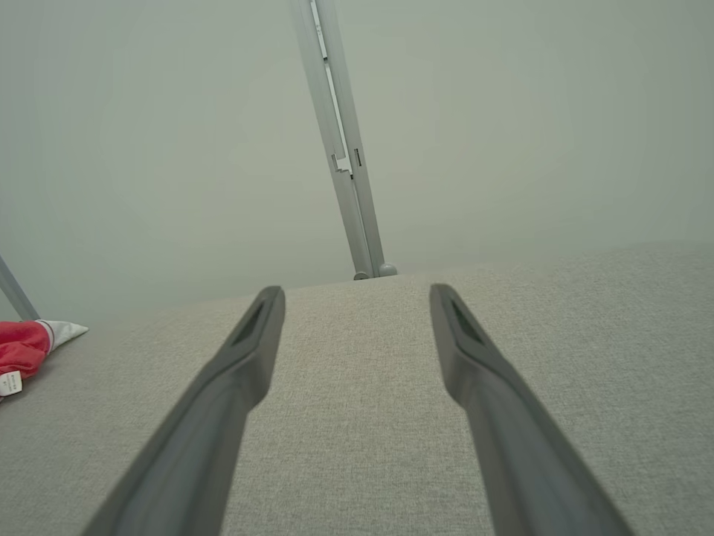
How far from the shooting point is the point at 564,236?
748 mm

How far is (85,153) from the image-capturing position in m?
0.790

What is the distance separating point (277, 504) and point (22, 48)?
100.4 cm

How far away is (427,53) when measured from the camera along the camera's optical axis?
2.116 feet

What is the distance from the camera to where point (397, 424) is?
0.901 ft

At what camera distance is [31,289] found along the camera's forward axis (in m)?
0.986

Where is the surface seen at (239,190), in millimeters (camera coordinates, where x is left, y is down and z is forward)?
(255, -168, 786)

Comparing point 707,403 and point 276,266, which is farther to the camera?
point 276,266

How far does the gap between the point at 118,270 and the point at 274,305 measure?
1011 millimetres

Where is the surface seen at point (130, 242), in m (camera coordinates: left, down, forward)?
(0.556, -0.063, 0.877)

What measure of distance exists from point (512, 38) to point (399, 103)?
0.211 meters

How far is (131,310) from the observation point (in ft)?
3.186

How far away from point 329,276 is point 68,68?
70.0cm

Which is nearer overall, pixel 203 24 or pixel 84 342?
pixel 84 342

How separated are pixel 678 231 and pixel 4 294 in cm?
164.2

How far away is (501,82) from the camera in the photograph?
0.648 metres

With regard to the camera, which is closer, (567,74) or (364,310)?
(364,310)

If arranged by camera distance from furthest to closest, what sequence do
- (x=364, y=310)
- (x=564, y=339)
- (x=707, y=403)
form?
(x=364, y=310) > (x=564, y=339) > (x=707, y=403)

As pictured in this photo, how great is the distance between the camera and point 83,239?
89.0cm

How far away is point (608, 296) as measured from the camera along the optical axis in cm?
36.3

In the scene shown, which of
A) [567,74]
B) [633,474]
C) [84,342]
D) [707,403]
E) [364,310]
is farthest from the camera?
[567,74]

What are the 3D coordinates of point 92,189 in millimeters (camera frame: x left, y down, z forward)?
(620, -184, 827)

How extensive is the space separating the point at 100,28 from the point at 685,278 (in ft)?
3.295
